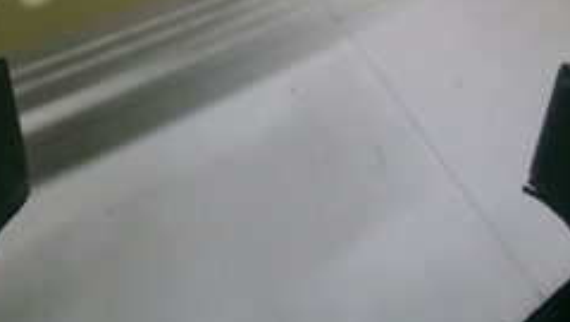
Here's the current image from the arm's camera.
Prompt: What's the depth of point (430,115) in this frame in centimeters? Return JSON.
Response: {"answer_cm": 17.8}

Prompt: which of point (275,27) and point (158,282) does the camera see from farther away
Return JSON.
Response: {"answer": "point (275,27)"}

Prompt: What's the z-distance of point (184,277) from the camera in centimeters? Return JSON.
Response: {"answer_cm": 13.3}

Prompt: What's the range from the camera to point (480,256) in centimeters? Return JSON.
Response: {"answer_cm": 16.3}

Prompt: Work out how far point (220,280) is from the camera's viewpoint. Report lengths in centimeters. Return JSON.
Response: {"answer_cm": 13.6}

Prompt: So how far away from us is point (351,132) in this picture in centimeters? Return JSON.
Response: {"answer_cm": 16.5}

